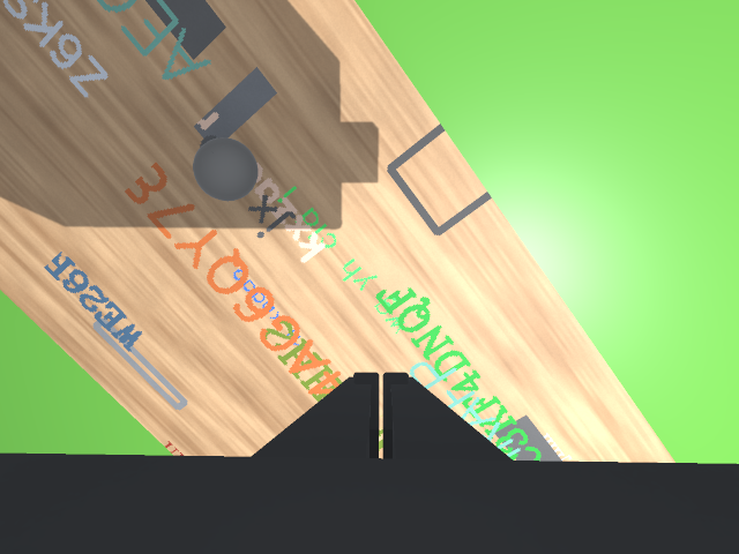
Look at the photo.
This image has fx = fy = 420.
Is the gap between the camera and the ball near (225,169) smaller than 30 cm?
yes
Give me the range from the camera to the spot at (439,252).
20.5 cm
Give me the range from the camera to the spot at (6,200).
20.8 cm
